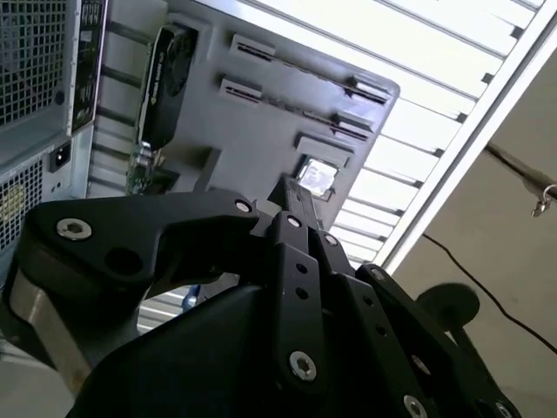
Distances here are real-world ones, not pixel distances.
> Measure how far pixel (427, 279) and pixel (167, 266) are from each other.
~1.593 meters
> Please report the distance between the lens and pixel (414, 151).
I'd say 0.356 meters.
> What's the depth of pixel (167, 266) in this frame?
About 0.092 meters from the camera.
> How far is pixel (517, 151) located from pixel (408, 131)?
Around 1.059 meters, point to point.
